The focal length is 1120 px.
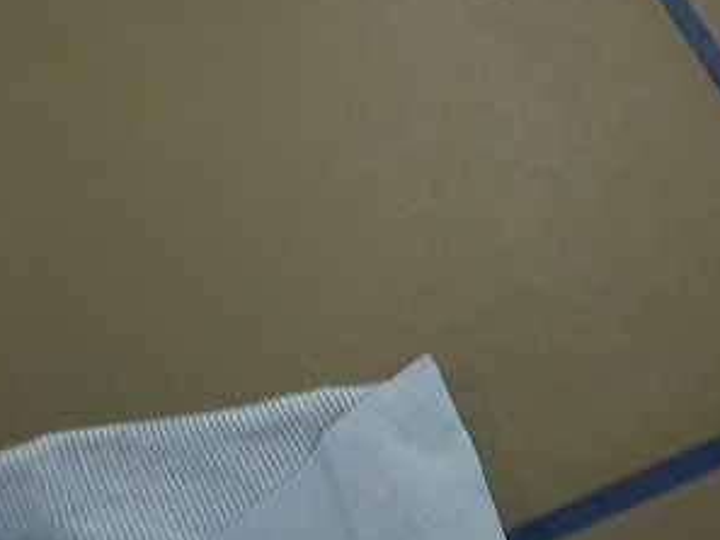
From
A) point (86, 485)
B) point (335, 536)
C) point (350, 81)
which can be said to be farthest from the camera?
point (350, 81)

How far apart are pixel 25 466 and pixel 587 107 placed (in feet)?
0.83

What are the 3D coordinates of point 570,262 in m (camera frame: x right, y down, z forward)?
(0.078, -0.003, 0.414)

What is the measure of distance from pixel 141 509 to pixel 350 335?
0.318 feet

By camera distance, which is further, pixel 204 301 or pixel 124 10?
pixel 124 10

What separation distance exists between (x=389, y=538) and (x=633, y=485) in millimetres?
84

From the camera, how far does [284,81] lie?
0.47m

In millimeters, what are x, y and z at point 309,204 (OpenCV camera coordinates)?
(-20, -26, 444)

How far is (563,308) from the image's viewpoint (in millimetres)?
406

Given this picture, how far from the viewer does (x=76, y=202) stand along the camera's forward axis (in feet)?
1.52

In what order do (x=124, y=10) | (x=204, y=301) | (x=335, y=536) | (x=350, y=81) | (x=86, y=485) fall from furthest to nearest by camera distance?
(x=124, y=10) → (x=350, y=81) → (x=204, y=301) → (x=86, y=485) → (x=335, y=536)

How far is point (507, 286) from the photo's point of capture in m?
0.41

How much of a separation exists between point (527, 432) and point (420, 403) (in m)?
0.04

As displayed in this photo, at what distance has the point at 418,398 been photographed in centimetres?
39.3

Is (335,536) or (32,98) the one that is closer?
(335,536)

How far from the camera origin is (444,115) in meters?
0.45

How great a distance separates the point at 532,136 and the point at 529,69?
0.03m

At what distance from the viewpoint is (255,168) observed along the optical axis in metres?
0.46

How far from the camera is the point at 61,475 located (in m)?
0.41

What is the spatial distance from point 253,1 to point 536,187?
0.16m

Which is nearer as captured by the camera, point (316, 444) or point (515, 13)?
point (316, 444)

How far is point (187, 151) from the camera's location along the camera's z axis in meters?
0.47

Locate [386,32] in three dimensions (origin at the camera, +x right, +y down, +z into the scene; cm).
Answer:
(1.1, -10.1, 47.5)
